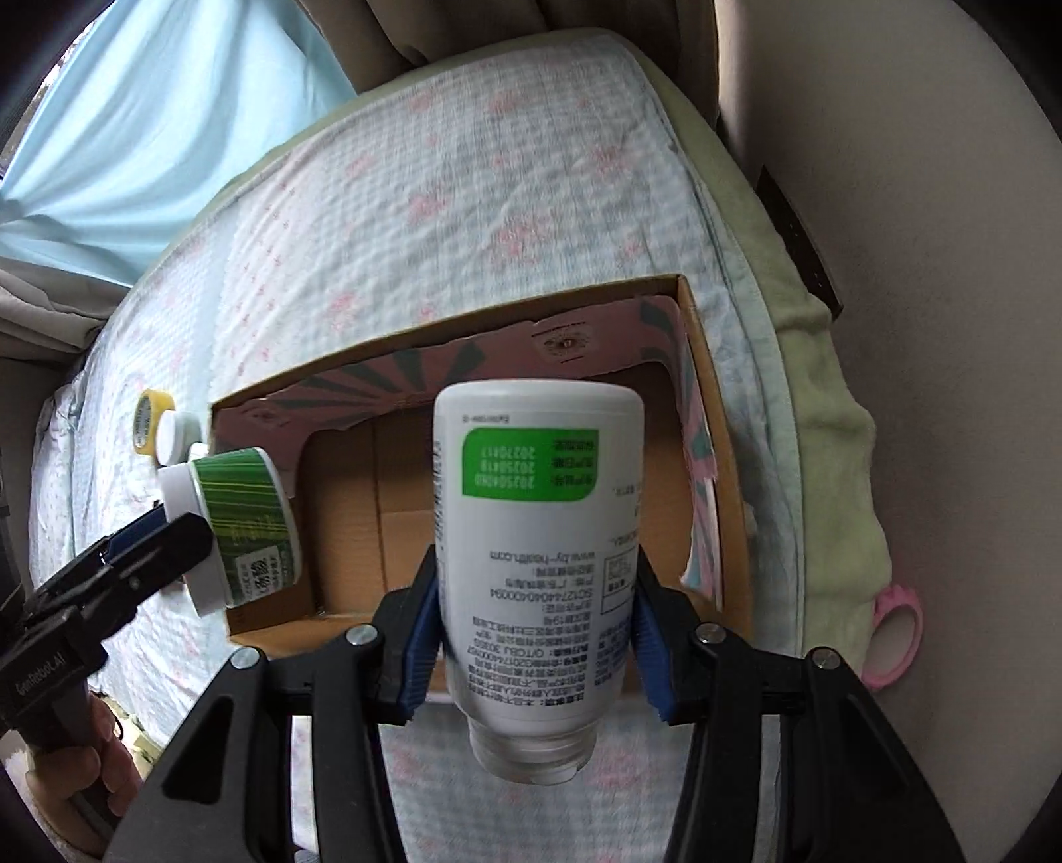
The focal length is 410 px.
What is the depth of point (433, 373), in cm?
22.1
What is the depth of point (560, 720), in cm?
7.7
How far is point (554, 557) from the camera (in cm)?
7.4
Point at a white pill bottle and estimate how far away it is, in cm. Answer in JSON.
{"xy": [536, 463], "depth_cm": 7.3}
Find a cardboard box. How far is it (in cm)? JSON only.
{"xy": [344, 427], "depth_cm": 29.2}
